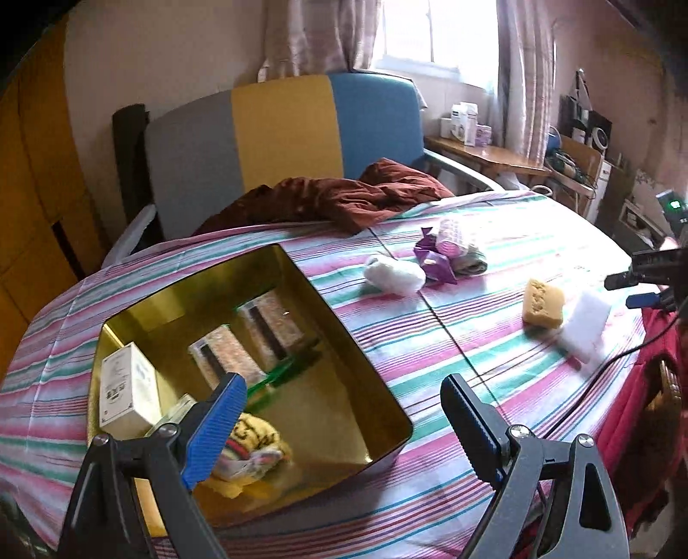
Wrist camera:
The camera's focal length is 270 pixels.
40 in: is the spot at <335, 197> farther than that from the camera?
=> no
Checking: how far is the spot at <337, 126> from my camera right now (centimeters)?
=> approximately 83.8 cm
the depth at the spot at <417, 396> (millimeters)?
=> approximately 224 mm
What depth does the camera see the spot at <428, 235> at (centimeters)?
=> approximately 38.4 cm
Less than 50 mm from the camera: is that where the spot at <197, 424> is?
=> no
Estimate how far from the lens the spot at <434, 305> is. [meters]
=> approximately 0.309 m
